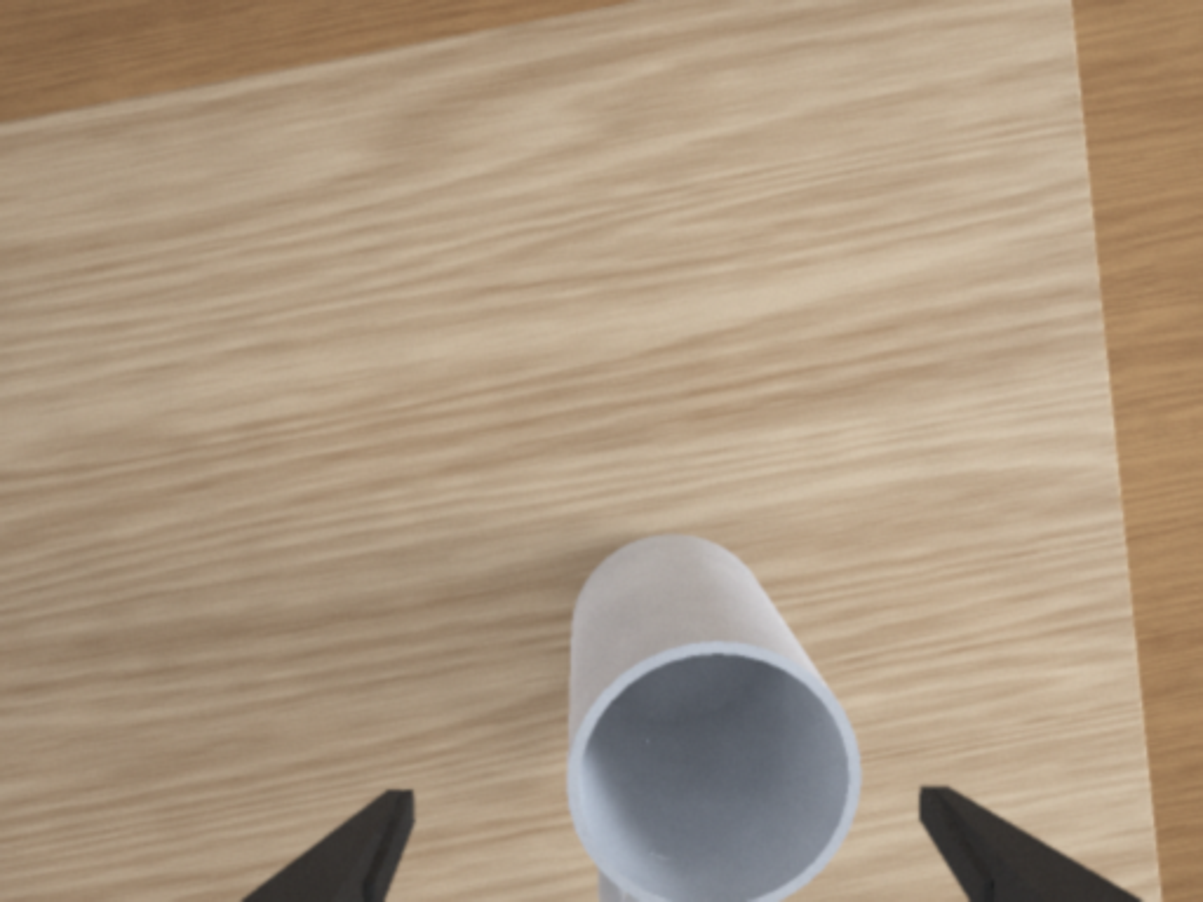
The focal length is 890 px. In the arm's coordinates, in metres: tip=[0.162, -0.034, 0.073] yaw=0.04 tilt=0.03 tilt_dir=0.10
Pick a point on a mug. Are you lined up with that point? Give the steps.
Mug: at (701, 734)
Where the gripper would land: (626, 578)
Error right in the image ~ 0.026 m
Error up in the image ~ -0.054 m
Image right, in the arm's axes = (cos(yaw), sin(yaw)) = (cos(0.04), sin(0.04)) = (0.999, 0.040)
Image up, in the arm's axes = (-sin(yaw), cos(yaw)) = (-0.040, 0.999)
Move = error right * image right + error up * image up = 0.026 * (0.999, 0.040) + (-0.054) * (-0.040, 0.999) = (0.028, -0.053) m
Target = tip + move = (0.162, -0.034) + (0.028, -0.053) = (0.190, -0.087) m
Length of the move = sqrt(0.028**2 + (-0.053)**2) = 0.060 m
Lined up (within 0.02 m)? 0.060 >= 0.02, so no
